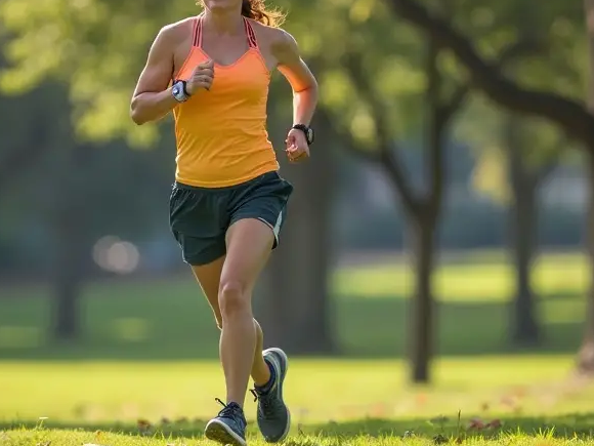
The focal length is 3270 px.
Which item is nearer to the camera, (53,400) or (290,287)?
(53,400)

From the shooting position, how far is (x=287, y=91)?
49953 millimetres

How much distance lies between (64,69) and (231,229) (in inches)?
1395

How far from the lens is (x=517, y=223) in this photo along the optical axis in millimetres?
67087

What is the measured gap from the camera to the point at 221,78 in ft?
49.5

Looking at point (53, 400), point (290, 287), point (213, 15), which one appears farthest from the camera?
point (290, 287)

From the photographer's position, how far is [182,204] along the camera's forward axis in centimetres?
1539

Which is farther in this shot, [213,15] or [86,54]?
[86,54]

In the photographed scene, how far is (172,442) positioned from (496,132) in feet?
185

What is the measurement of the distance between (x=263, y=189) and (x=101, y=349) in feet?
191

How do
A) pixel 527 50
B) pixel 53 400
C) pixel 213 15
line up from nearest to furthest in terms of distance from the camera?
pixel 213 15, pixel 53 400, pixel 527 50

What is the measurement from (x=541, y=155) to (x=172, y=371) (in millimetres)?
12225

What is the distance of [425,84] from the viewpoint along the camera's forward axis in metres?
49.2

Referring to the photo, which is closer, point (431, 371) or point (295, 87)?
point (295, 87)

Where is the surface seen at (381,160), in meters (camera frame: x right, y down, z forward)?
(1.16, -0.86, 44.94)

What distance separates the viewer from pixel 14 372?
5503 centimetres

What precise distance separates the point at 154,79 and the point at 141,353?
174 ft

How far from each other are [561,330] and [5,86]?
30.2 metres

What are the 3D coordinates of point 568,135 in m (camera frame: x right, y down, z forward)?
(3.03, -0.97, 36.44)

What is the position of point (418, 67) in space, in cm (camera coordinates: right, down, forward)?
(187, -240, 5046)

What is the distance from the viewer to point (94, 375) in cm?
5207

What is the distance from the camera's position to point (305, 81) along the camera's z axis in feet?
53.3

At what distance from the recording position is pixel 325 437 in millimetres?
16417
